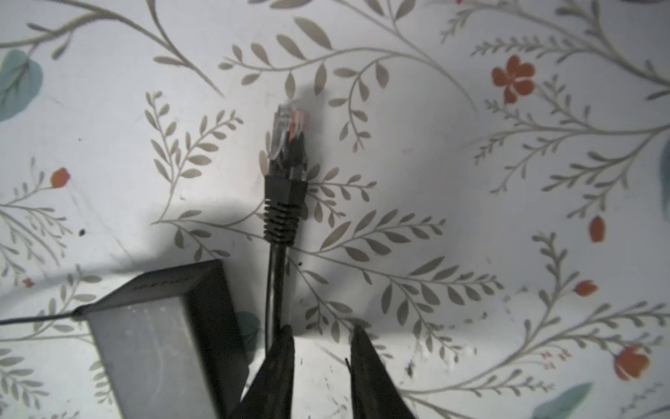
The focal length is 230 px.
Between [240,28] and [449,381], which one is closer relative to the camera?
[240,28]

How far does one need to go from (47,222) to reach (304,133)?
106mm

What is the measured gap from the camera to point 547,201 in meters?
0.091

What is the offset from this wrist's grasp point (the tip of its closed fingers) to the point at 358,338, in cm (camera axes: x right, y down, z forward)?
(1.4, -0.5, -0.9)

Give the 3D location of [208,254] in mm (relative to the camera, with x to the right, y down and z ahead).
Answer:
(-46, 19, 94)

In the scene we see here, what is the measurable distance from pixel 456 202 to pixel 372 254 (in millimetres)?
38

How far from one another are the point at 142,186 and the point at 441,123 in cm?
11.4

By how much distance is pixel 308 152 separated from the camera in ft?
0.288

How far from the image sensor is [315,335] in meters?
0.100

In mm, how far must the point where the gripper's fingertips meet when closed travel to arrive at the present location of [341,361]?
18

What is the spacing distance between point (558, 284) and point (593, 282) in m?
0.014

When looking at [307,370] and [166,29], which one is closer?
[166,29]

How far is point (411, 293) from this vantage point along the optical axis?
97 millimetres

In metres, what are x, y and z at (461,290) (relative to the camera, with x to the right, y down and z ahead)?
(0.057, 0.034, 0.097)

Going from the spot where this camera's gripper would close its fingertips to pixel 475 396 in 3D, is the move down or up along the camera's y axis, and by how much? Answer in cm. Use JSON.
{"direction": "down", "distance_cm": 3.1}

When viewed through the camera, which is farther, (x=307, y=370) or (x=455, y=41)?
(x=307, y=370)

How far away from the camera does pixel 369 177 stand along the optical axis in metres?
0.089

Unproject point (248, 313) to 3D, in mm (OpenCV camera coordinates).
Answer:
(-31, 43, 98)

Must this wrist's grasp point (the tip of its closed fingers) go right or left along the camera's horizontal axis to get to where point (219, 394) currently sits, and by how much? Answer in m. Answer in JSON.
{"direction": "left", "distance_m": 0.034}

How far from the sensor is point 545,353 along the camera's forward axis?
102 millimetres

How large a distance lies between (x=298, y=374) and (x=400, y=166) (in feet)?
0.307

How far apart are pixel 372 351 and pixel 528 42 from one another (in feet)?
0.372

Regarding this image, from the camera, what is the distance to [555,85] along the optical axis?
0.084 meters

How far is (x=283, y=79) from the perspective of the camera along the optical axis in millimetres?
84

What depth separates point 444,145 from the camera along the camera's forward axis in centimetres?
8.7
